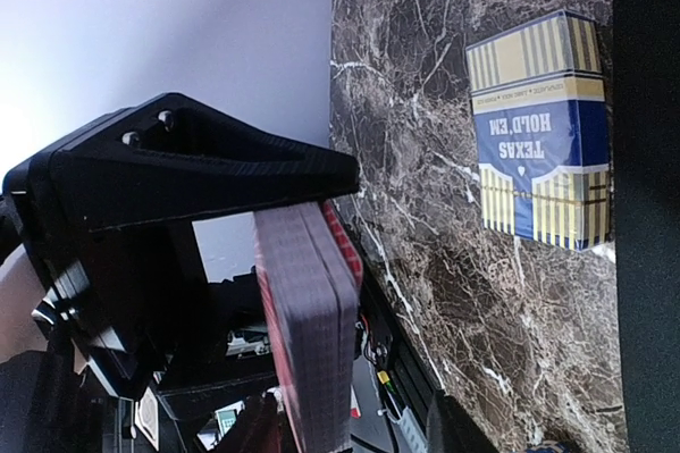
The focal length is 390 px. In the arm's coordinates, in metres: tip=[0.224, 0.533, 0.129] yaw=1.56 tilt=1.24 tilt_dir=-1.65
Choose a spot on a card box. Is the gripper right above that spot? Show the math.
Card box: pixel (545, 132)
Going straight down, the gripper lands at: (354, 414)
Gap right in the image ≈ -0.043 m, after correcting for the viewing angle (in raw pixels, the point is right of the landing spot)
Gap up in the image ≈ 0.063 m
Image right, in the arm's axes = (cos(yaw), sin(yaw)) = (cos(1.56), sin(1.56)) = (0.011, 1.000)
Image up, in the arm's axes = (-sin(yaw), cos(yaw)) = (-1.000, 0.011)
Move = gap right × image right + gap up × image up = -0.043 × (0.011, 1.000) + 0.063 × (-1.000, 0.011) = (-0.063, -0.042) m
New position = tip + move = (0.224, 0.533) + (-0.063, -0.042) = (0.161, 0.491) m
Length of the move = √((-0.063)² + (-0.042)²) = 0.076 m
Lined up (within 0.02 m)? 0.076 ≥ 0.02, so no
